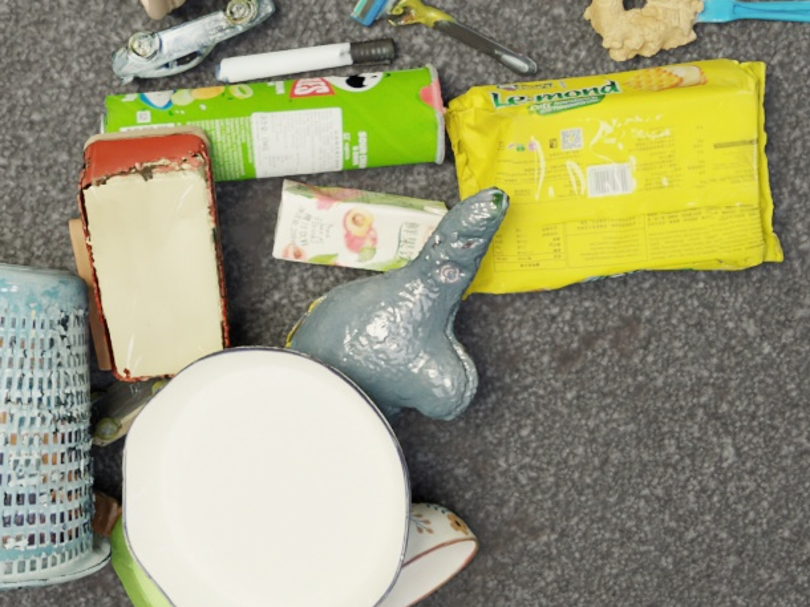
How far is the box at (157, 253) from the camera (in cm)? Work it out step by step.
Edge pixels: (133, 130), (160, 377)
Actual size across the line of sight ≈ 16.7 cm
Apparent size = √((160 - 133)² + (377 - 130)²) = 248 px
Focal length ≈ 1220 px
Distance from the camera = focal length · actual size / apparent size = 1220 · 16.7 / 248 = 82.2 cm
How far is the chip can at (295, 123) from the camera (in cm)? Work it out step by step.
Edge pixels: (104, 130), (444, 102)
Actual size across the line of sight ≈ 24.1 cm
Apparent size = √((444 - 104)² + (130 - 102)²) = 341 px
Distance from the camera = focal length · actual size / apparent size = 1220 · 24.1 / 341 = 86.2 cm
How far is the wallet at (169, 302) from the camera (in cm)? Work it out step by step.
Edge pixels: (69, 222), (226, 345)
Actual size across the line of sight ≈ 14.7 cm
Apparent size = √((226 - 69)² + (345 - 222)²) = 199 px
Distance from the camera = focal length · actual size / apparent size = 1220 · 14.7 / 199 = 90.1 cm
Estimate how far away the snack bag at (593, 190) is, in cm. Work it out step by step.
Edge pixels: (458, 193), (766, 160)
Actual size across the line of sight ≈ 22.7 cm
Apparent size = √((766 - 458)² + (193 - 160)²) = 310 px
Distance from the camera = focal length · actual size / apparent size = 1220 · 22.7 / 310 = 89.3 cm
